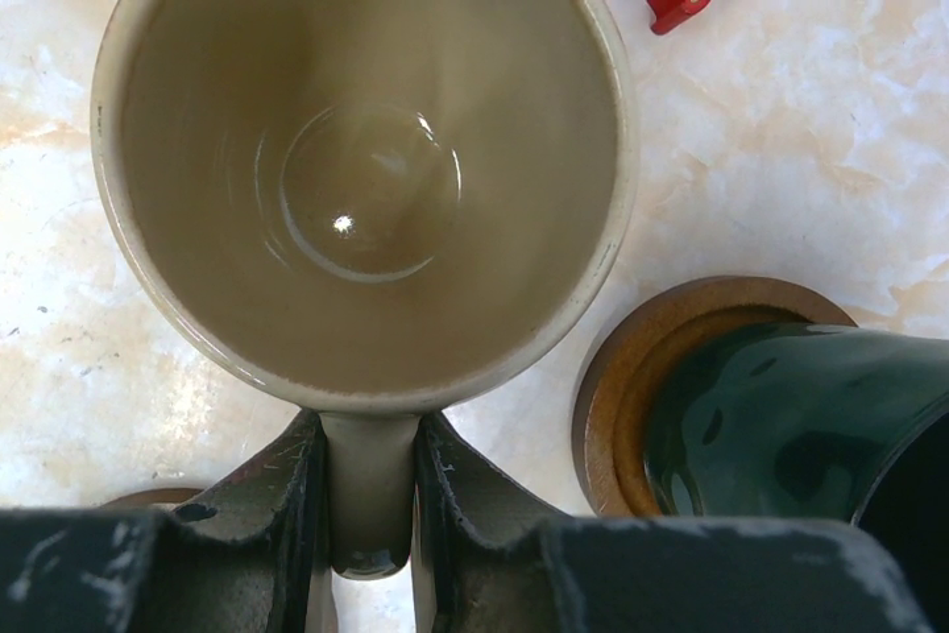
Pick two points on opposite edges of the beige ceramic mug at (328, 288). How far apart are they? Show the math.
Physical size ≈ 7.3 cm
Opposite edges: (145, 288), (597, 288)
Size in pixels = 597 − 145 = 452 px
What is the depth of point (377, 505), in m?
0.112
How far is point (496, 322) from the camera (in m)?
0.106
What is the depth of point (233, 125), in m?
0.119
